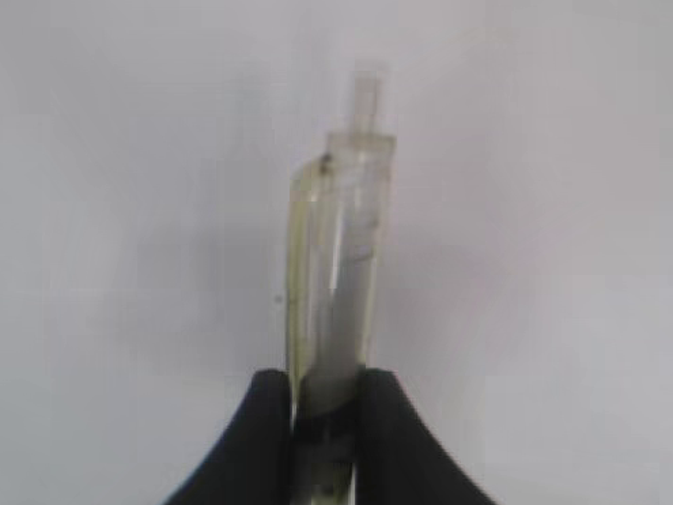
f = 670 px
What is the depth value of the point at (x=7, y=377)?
134 mm

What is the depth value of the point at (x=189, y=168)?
129 mm

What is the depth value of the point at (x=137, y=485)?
143 mm

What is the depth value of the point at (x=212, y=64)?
125 mm

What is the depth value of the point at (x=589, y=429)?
151 mm

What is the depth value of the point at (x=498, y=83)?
131 mm

